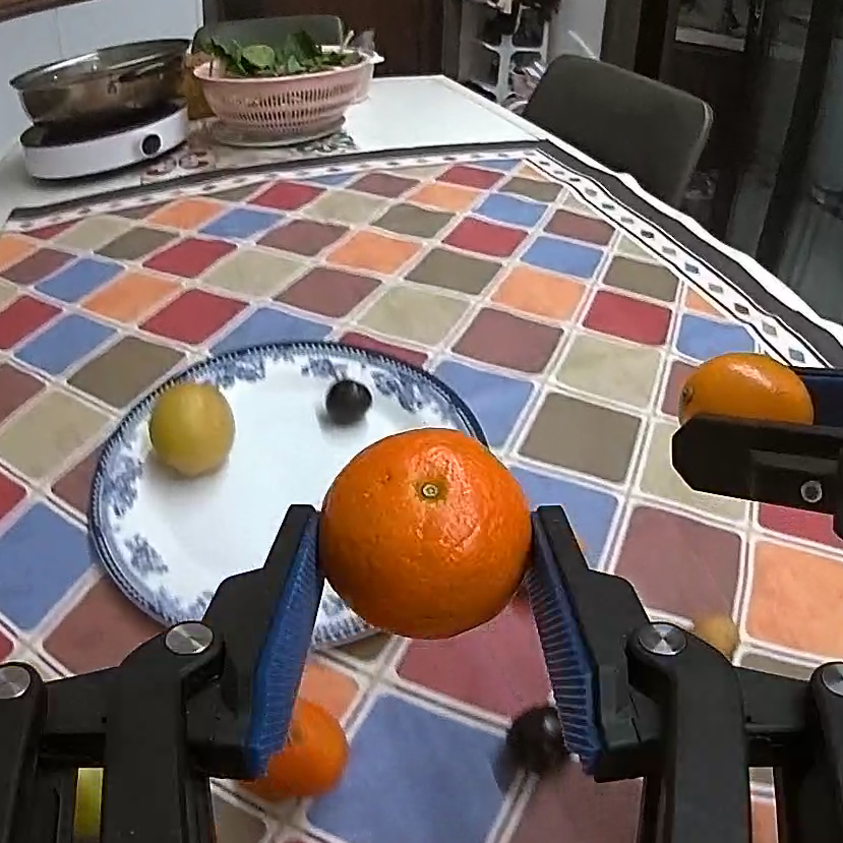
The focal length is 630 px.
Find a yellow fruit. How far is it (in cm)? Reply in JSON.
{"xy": [193, 428], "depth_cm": 30.5}
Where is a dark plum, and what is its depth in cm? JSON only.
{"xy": [534, 736], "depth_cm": 20.1}
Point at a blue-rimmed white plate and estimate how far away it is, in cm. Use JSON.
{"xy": [147, 538], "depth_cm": 28.2}
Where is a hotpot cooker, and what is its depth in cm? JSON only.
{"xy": [107, 121], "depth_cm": 68.3}
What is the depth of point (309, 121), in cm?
75.6
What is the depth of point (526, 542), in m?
0.107
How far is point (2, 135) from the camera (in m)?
1.527
